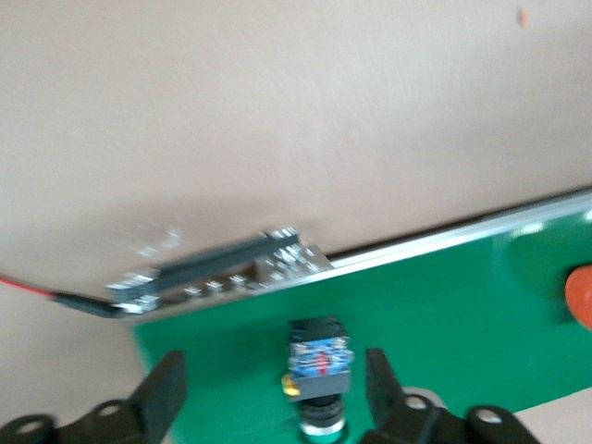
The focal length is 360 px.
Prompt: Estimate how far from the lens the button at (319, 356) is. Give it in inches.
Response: 8.5

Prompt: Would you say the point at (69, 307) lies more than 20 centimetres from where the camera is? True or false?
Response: True

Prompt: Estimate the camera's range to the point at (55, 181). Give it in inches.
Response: 10.1

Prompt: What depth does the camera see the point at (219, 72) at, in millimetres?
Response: 260

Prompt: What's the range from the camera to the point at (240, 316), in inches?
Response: 9.0

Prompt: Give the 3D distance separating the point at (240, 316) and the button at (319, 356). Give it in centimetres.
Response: 5.6

